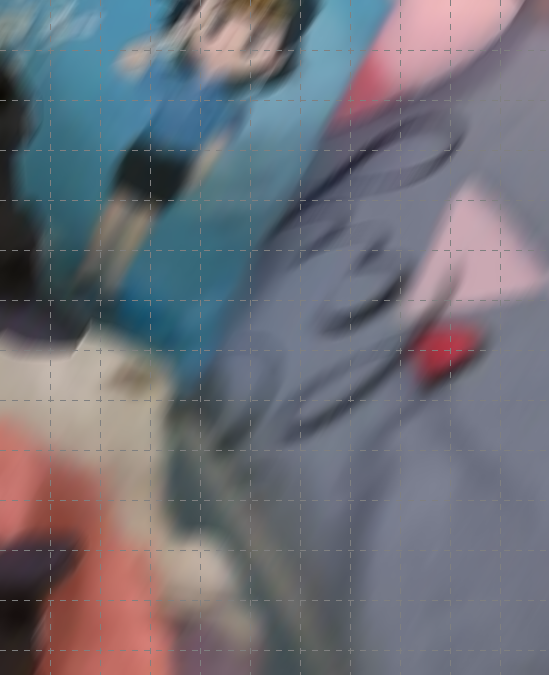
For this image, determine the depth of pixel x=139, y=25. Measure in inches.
15.1 inches
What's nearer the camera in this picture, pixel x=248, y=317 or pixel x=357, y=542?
pixel x=357, y=542
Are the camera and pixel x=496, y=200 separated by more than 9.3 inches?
yes
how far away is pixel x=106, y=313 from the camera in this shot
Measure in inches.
15.3 inches
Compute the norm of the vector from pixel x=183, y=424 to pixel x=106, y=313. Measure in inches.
3.7 inches
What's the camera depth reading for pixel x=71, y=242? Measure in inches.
14.9 inches
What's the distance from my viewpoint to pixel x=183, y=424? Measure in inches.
16.6 inches
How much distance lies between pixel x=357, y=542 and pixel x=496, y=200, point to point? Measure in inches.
9.9 inches
